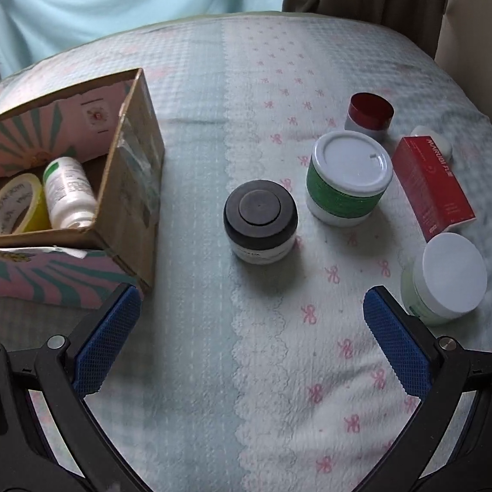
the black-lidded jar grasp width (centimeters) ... 5
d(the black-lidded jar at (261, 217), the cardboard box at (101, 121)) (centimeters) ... 20
